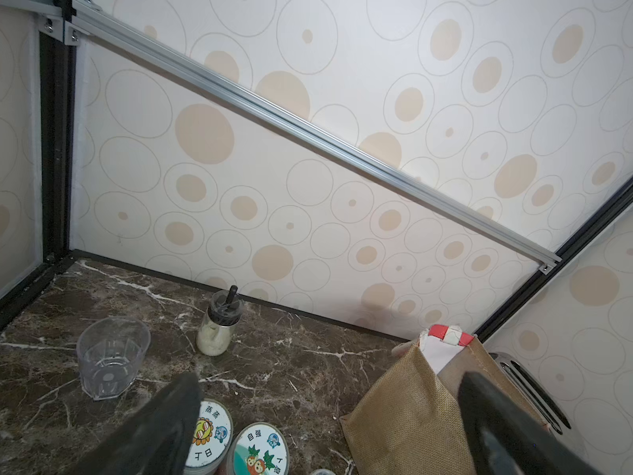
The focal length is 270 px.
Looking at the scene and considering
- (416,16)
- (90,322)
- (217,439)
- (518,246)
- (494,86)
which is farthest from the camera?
(518,246)

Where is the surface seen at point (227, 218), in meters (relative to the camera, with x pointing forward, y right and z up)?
(0.616, -0.202, 0.041)

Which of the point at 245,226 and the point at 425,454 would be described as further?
the point at 245,226

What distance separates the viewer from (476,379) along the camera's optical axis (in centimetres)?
8.5

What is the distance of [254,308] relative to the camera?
0.67 meters

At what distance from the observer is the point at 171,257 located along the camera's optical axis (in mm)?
646

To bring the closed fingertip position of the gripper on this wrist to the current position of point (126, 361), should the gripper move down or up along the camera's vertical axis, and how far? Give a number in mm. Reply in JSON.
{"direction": "down", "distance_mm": 128}

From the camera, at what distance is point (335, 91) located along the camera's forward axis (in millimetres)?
500

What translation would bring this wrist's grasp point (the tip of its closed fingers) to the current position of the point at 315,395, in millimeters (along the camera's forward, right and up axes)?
(474, -6, -265)

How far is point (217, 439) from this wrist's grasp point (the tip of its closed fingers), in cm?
35.6

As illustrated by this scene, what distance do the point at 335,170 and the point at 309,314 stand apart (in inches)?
15.51

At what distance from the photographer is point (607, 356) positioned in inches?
24.45

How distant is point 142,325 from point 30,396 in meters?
0.15

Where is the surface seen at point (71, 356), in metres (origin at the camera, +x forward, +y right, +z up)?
(0.436, -0.385, -0.175)

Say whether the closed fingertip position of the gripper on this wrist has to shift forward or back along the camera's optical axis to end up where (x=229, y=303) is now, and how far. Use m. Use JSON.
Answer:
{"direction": "forward", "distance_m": 0.408}

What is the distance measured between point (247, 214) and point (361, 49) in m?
0.39

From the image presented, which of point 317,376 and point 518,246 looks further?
point 518,246

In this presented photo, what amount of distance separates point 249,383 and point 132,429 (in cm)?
51.2

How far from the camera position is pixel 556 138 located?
0.58 metres

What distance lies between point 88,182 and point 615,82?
109.8 cm

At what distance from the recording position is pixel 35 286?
51.5cm

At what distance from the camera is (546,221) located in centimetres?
70.3

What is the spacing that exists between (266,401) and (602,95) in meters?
0.92

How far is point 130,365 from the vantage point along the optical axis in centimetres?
41.0

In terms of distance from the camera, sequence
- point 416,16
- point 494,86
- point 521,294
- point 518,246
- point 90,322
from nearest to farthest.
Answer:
point 416,16
point 90,322
point 494,86
point 518,246
point 521,294

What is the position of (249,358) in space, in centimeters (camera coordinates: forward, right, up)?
(56.7, -13.9, -23.9)
